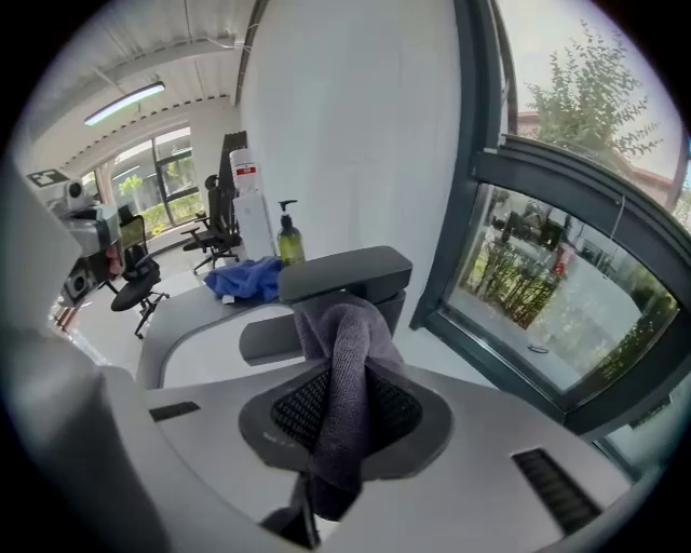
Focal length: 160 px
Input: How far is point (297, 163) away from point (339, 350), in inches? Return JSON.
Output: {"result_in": 27.0}
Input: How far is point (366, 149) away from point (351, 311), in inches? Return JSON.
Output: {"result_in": 12.3}
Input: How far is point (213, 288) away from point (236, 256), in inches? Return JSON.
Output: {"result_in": 83.5}
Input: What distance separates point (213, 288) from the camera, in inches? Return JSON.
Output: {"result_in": 13.1}
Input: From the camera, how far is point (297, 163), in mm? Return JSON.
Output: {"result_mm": 539}
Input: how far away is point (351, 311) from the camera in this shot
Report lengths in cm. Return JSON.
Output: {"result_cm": 11.2}
